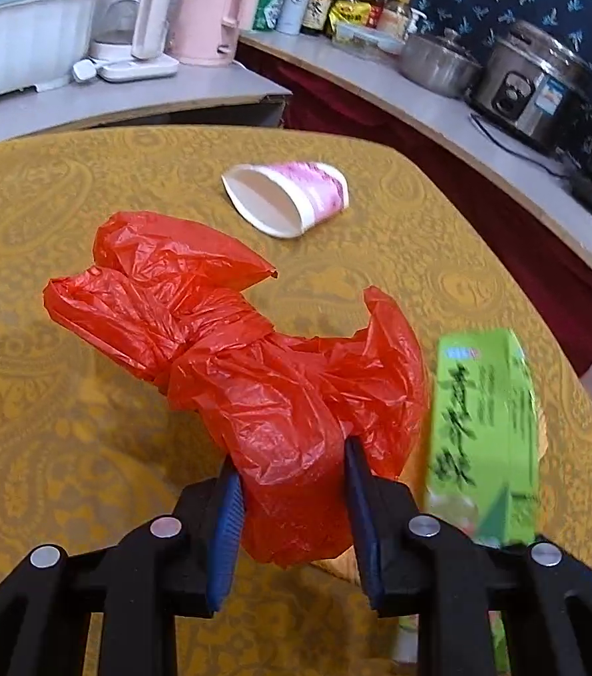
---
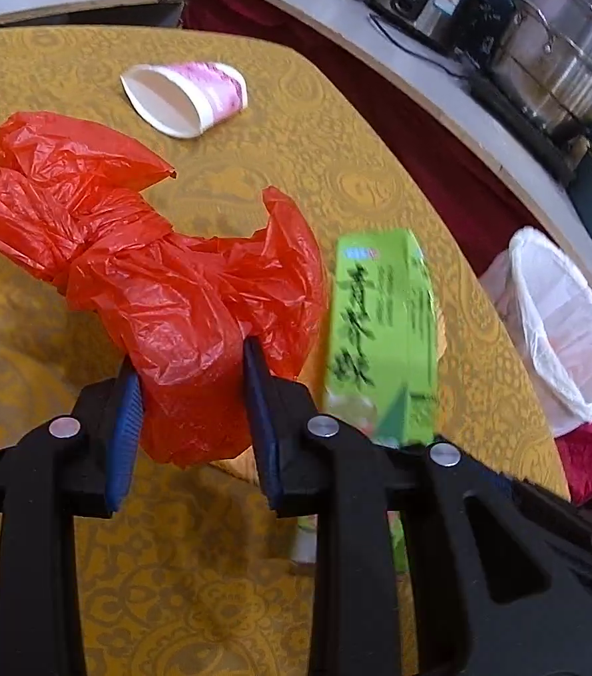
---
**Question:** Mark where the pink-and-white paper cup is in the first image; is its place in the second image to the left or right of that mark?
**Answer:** left

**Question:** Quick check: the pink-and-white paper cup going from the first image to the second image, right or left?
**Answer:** left

